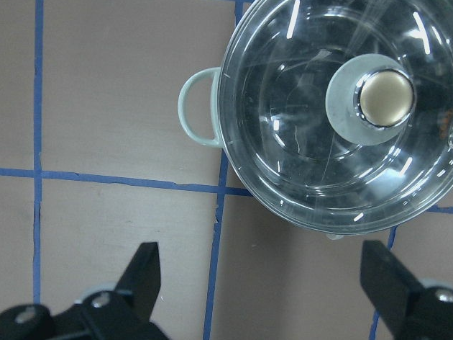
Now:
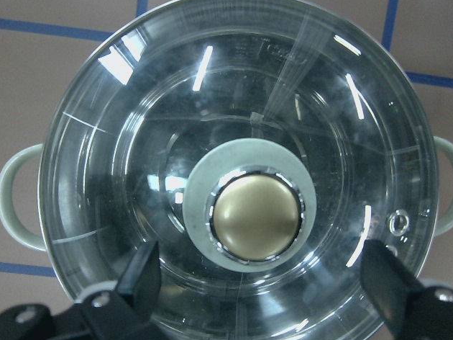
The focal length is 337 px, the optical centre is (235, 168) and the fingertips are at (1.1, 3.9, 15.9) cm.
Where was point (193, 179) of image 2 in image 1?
[333, 83]
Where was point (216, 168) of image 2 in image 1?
[350, 74]
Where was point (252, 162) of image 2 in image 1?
[376, 67]
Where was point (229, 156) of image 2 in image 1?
[358, 65]
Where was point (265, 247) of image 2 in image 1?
[394, 116]
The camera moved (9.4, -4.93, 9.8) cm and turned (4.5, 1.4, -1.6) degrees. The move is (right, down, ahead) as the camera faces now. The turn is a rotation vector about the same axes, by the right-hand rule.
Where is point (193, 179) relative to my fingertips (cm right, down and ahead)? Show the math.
Match in image 1: (333, 83)
Lens distortion: small
With the camera's turn undone = (333, 83) rotated by (-4.5, -1.4, 1.6) degrees = (325, 114)
Parallax in x = 325 - 193 = 132 px
Pixels from centre = 325 - 235 = 90 px
Depth = (focal length × move right - pixels from centre × move ahead) / parallax = (337 × 9.4 - 90 × 9.8) / 132 = (3167.8 - 882) / 132 = 2285.8 / 132 = 17.3 cm
Right of the camera = (x - centre x) × depth / focal length = (193 - 235) × 17.3 / 337 = -2.2 cm
Down from the camera = (y - centre y) × depth / focal length = (179 - 168) × 17.3 / 337 = 0.6 cm
Offset = (right, down, depth) - fingertips = (-2.2, 0.6, 17.3) - (1.1, 3.9, 15.9) = (-3.3, -3.3, 1.4) cm
Between the fingers? no
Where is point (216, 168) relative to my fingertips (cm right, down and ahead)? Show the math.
Match in image 1: (350, 74)
Lens distortion: small
With the camera's turn undone = (350, 74) rotated by (-4.5, -1.4, 1.6) degrees = (341, 106)
Parallax in x = 341 - 216 = 125 px
Pixels from centre = 341 - 235 = 106 px
Depth = (focal length × move right - pixels from centre × move ahead) / parallax = (337 × 9.4 - 106 × 9.8) / 125 = (3167.8 - 1038.8) / 125 = 2129 / 125 = 17.0 cm
Right of the camera = (x - centre x) × depth / focal length = (216 - 235) × 17.0 / 337 = -1.0 cm
Down from the camera = (y - centre y) × depth / focal length = (168 - 168) × 17.0 / 337 = 0.0 cm
Offset = (right, down, depth) - fingertips = (-1.0, 0.0, 17.0) - (1.1, 3.9, 15.9) = (-2.1, -3.9, 1.1) cm
Between the fingers? no
